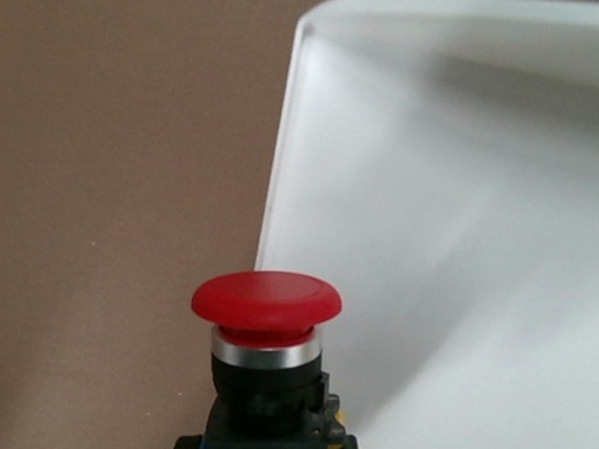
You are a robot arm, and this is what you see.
Q: How far is the button near column 268, row 348 located from point column 27, row 281?
A: about 25.4 cm
Q: Give me the depth of the button near column 268, row 348.
A: about 13.4 cm
Q: I'd like to know the distance between point column 88, row 216 and point column 235, row 322.
A: about 22.3 cm
Q: What's the distance to point column 386, row 277 from the camera position?
A: about 19.9 cm
Q: Guess how far point column 27, row 281 is from the lens.
A: about 33.1 cm
Q: Find the depth of point column 144, row 329.
A: about 33.7 cm
Q: Estimate the camera's range to point column 235, row 322.
A: about 13.4 cm
